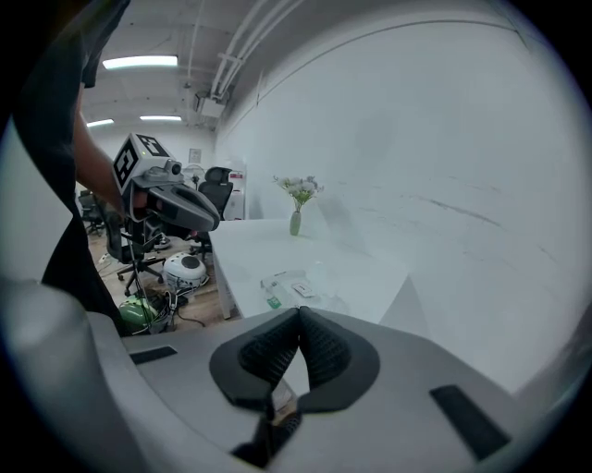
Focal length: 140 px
Point (268,244) vs point (388,284), which is nearer the lens?
(1) point (388,284) (2) point (268,244)
Answer: 1
Point (256,156) vs point (197,127), which is nearer the lens?
(1) point (256,156) (2) point (197,127)
Answer: 1
Point (377,278) vs point (293,109), which is nearer the lens?
(1) point (293,109) (2) point (377,278)
Answer: 2
What's the depth to point (276,199)?
(1) 1.438 m (2) 2.965 m
Answer: 1
